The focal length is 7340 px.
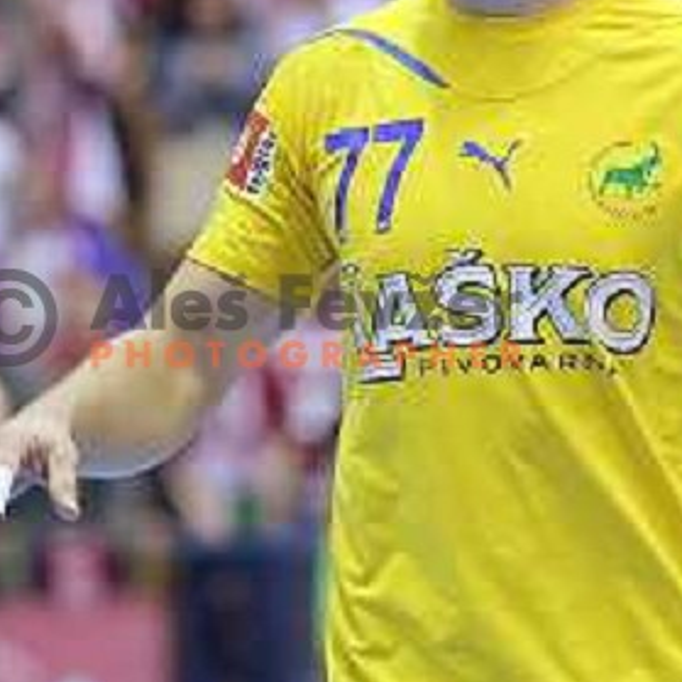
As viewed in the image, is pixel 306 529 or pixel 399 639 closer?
pixel 399 639

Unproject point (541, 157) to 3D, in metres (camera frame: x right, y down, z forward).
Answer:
(0.30, -0.27, 10.89)

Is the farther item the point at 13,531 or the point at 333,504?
the point at 13,531

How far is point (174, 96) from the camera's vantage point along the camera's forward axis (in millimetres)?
30680

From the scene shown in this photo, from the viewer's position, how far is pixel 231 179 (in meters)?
11.5

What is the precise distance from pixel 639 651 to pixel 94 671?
1636cm

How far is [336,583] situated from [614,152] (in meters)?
0.83

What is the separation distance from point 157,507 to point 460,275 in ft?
55.2

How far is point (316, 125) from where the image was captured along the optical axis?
1128 centimetres

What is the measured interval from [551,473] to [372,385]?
375 mm

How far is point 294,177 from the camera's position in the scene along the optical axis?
1137 cm

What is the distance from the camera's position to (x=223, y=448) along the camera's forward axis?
2843 centimetres

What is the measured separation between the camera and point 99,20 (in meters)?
31.6

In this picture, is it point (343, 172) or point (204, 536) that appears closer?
point (343, 172)

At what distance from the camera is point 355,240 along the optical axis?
1105 centimetres

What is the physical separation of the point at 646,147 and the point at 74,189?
18.8 metres

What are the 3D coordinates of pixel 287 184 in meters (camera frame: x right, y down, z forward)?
(-0.08, -0.24, 11.39)

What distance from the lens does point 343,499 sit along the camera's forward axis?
11103 millimetres

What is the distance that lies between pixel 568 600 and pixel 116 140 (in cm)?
1952

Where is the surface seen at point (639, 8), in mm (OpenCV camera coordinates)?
(451, -503, 11111)

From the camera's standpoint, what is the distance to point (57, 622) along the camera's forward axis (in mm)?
26940
